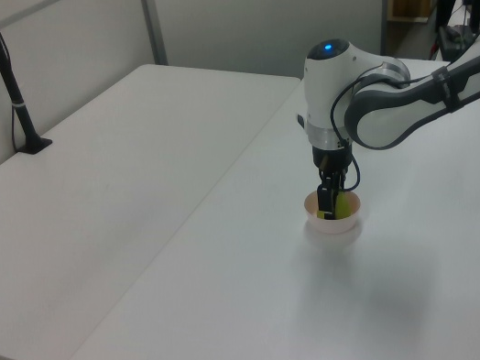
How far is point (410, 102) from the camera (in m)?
0.82
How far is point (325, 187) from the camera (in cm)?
102.5
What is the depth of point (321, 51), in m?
0.89
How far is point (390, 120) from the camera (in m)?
0.83
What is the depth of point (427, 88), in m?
0.80
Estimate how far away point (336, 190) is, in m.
1.06
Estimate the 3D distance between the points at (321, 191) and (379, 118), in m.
0.23
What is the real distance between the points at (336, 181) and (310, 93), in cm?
20.0
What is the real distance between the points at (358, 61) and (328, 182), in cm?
23.8
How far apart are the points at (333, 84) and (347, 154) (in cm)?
15.8
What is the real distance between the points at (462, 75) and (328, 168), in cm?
31.1
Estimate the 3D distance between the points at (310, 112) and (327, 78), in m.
0.08
